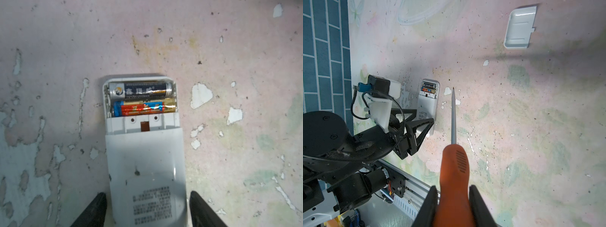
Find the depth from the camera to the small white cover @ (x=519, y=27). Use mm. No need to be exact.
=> 219
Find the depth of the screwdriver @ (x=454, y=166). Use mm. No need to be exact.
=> 83
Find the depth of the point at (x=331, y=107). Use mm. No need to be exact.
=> 535
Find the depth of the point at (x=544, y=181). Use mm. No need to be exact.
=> 218
